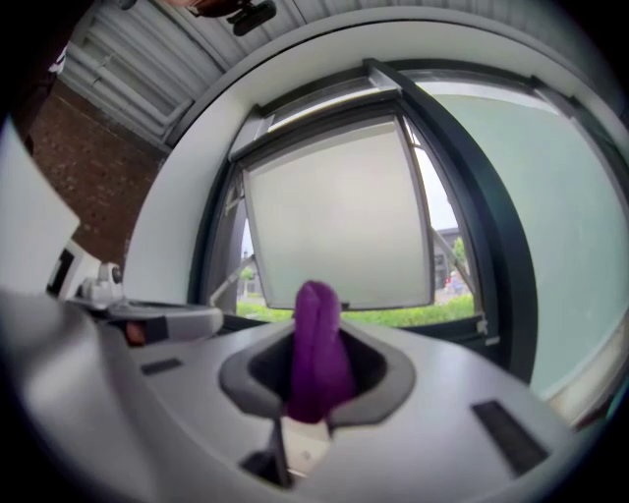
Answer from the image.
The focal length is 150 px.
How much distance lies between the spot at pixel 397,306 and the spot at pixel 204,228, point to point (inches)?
I get 29.9 inches.
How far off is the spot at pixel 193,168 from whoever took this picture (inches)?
It's roughly 17.1 inches from the lens.
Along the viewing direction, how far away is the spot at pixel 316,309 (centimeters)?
It's roughly 9.1 centimeters from the lens.
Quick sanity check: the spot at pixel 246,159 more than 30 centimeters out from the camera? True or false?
True.
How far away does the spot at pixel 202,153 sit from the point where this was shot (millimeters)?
I'd say 463 millimeters.
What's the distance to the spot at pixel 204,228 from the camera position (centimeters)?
I'd estimate 48.3 centimeters.
